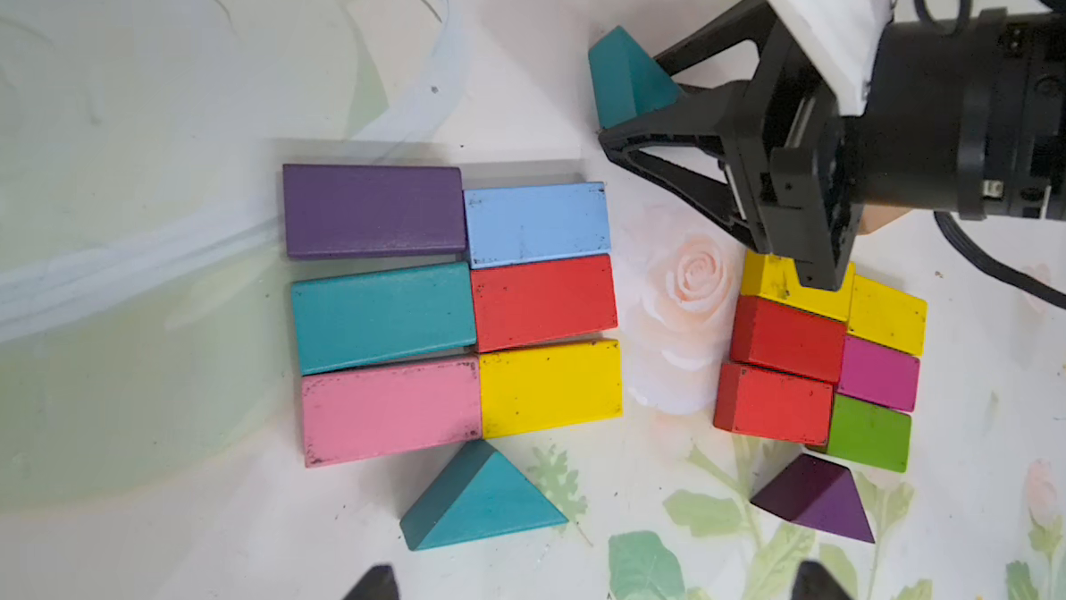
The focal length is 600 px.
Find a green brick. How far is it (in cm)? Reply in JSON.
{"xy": [867, 429], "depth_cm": 31.5}
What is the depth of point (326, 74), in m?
0.22
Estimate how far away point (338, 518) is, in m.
0.21
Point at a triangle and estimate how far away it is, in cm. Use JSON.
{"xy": [480, 500], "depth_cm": 21.0}
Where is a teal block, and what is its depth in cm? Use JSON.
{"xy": [373, 317], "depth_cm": 20.9}
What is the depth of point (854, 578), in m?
0.33
